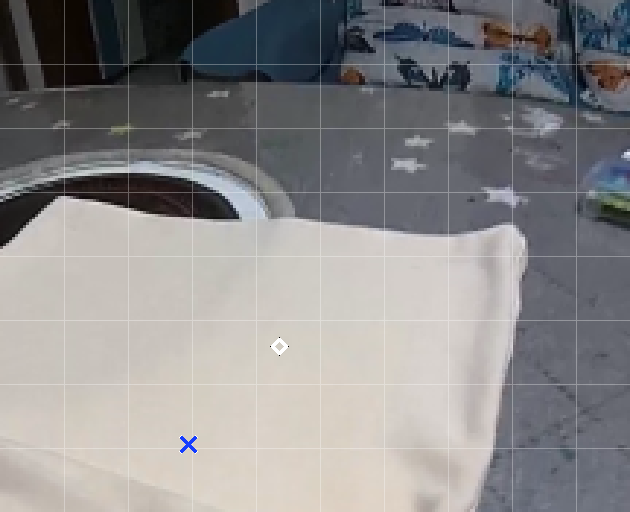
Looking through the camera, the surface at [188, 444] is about 0.225 m away.
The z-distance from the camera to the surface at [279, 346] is 0.272 m.
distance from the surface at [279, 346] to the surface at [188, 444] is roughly 0.062 m
